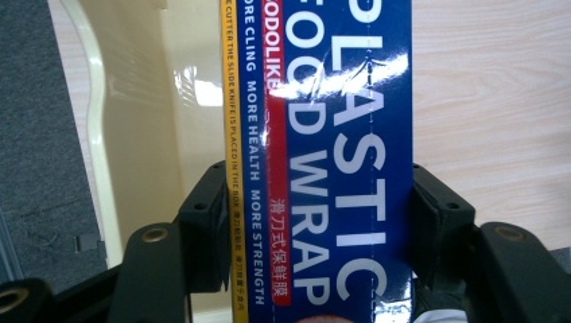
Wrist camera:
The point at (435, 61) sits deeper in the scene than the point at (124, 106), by 144 millimetres.
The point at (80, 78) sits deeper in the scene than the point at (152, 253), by 259 millimetres.
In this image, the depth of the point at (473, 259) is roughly 70 millimetres.
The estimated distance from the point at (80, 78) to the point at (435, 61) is 416 millimetres.
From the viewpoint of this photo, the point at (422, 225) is 79 millimetres away.
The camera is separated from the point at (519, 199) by 398 millimetres.
